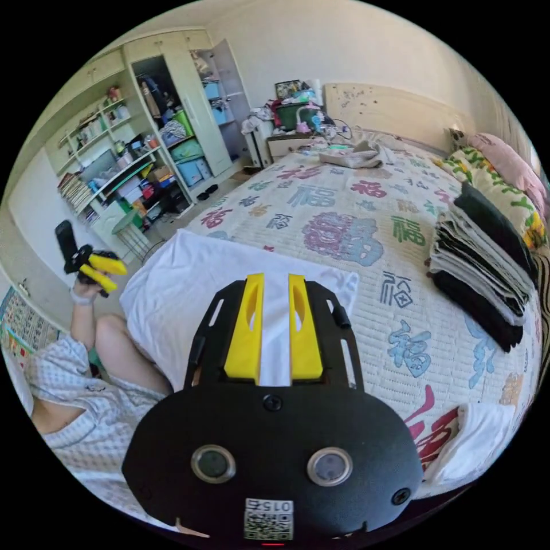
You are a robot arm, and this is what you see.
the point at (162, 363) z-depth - 25 centimeters
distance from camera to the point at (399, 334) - 20 centimeters
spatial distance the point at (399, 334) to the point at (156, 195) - 252 centimeters
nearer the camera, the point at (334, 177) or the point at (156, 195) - the point at (334, 177)
